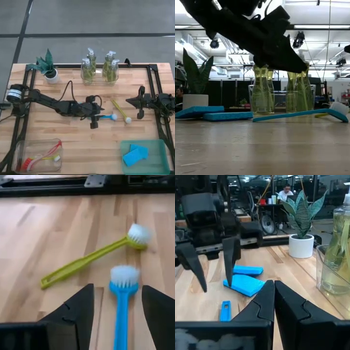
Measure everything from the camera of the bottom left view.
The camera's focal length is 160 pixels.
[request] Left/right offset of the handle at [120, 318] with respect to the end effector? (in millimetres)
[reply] 9 mm right to line up with the handle at [120, 318].
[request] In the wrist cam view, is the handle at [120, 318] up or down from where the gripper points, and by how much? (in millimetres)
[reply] Jog 75 mm down.
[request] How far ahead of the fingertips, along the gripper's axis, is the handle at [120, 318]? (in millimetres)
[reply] Around 64 mm forward.
